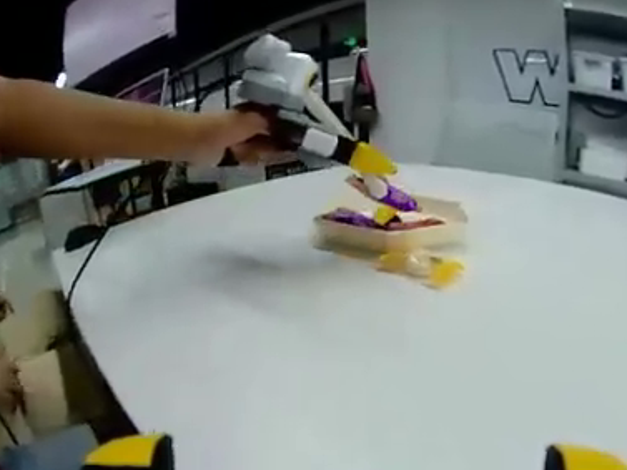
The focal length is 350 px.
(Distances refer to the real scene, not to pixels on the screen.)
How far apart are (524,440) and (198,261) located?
397 millimetres

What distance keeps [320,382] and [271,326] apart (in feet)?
0.265

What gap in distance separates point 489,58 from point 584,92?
935mm

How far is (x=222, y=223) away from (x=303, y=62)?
0.347 metres

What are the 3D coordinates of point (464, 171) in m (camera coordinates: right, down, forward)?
(0.498, -0.223, 1.080)

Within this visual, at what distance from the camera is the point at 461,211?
458 millimetres

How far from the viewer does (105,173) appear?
28.49 inches

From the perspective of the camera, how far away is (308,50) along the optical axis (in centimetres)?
363.2

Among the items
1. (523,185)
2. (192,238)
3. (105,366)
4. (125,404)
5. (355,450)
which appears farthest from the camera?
(523,185)

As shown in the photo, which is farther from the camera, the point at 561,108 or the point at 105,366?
the point at 561,108

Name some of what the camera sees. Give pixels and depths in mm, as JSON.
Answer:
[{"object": "tray", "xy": [391, 230], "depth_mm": 392}]

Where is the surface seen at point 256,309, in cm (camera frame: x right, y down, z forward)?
(-5.0, 6.5, 29.9)

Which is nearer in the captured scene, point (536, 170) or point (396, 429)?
point (396, 429)

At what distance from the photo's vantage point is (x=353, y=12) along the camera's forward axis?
3160 millimetres

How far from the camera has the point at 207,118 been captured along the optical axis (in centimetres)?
34.6

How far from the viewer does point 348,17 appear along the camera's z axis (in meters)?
3.214

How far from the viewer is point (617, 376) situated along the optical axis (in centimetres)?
15.7

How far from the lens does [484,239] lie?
0.431 meters
